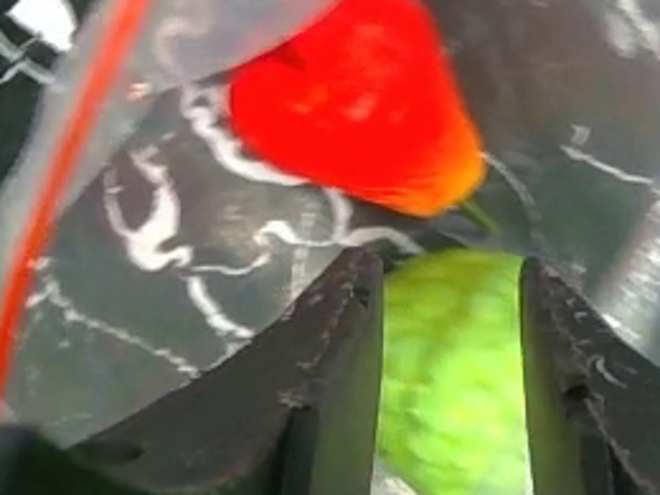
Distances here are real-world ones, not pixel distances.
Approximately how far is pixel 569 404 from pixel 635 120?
272 millimetres

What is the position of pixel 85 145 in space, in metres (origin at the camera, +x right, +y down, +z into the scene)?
(-0.074, -0.032, 0.314)

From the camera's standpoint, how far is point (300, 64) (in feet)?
0.907

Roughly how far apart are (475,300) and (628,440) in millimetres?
197

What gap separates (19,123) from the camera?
311 mm

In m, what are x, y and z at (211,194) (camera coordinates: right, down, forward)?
(-0.036, -0.017, 0.320)

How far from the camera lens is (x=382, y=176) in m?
0.281

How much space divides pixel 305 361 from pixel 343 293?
0.083 ft

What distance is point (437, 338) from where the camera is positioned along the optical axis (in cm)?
27.2

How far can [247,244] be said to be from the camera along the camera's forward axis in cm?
32.2

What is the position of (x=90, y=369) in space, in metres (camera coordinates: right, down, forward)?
(-0.071, 0.036, 0.315)

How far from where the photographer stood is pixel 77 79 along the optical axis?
1.029 feet

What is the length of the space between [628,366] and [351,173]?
187 millimetres

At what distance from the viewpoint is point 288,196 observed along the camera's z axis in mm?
323

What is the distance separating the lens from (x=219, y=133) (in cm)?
32.0

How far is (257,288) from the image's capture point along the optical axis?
0.322m
